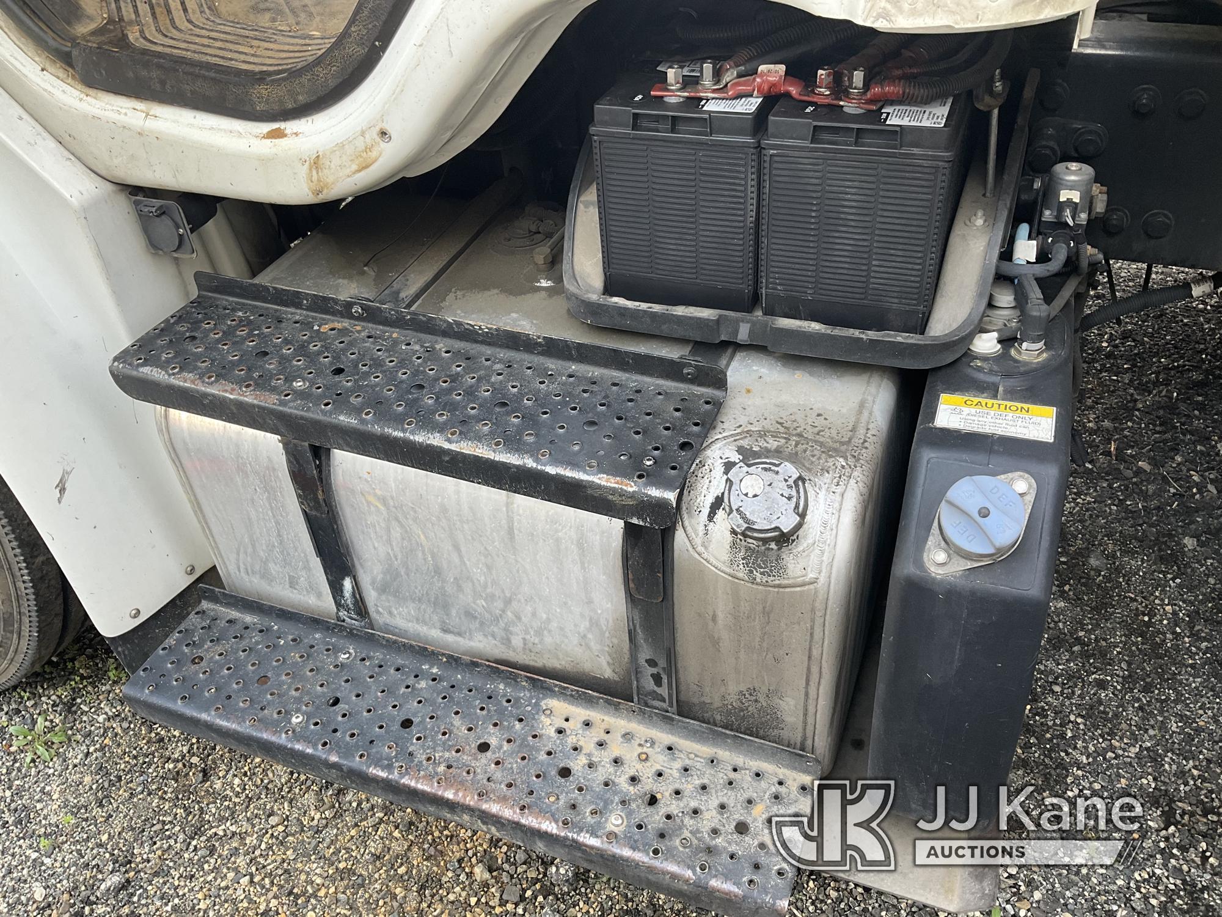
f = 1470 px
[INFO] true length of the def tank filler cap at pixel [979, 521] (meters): 0.12
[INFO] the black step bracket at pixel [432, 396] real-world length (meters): 0.61
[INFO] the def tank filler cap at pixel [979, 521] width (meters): 0.08
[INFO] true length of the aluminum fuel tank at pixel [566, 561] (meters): 0.73
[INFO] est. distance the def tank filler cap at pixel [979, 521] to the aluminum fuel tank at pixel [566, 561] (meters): 0.43
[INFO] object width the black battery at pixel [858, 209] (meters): 0.19
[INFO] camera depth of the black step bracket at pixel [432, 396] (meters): 1.53
